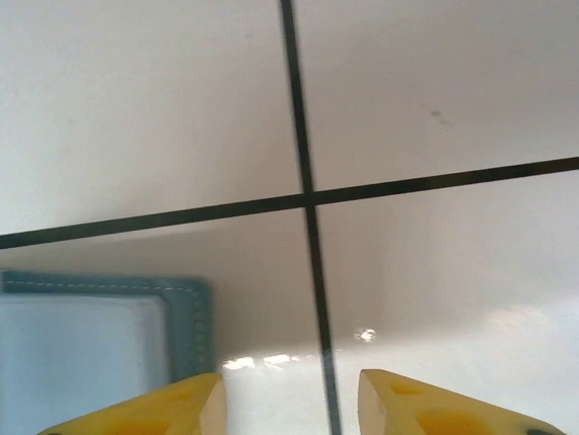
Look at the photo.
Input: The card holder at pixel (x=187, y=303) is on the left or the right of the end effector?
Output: Left.
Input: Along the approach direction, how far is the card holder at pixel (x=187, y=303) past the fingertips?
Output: ~3.0 cm.
